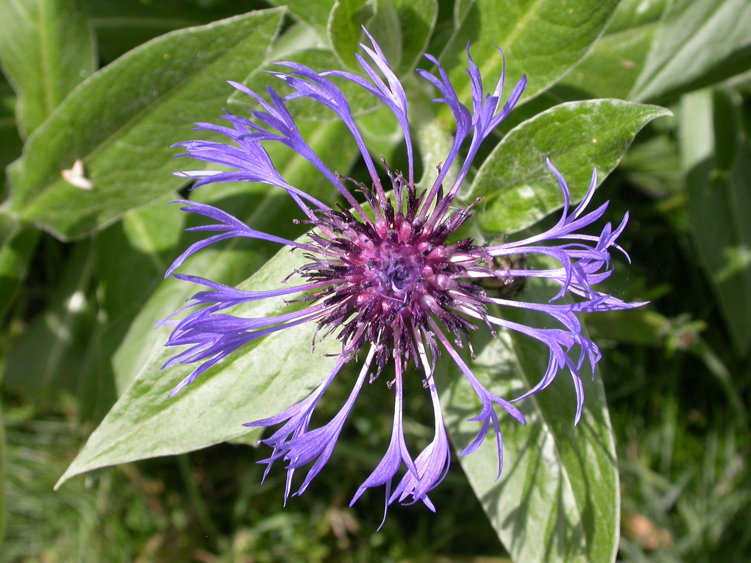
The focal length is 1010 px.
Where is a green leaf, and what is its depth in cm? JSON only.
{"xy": [213, 390], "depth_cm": 12.2}
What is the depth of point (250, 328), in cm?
11.3
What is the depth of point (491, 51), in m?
0.126
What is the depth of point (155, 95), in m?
0.135
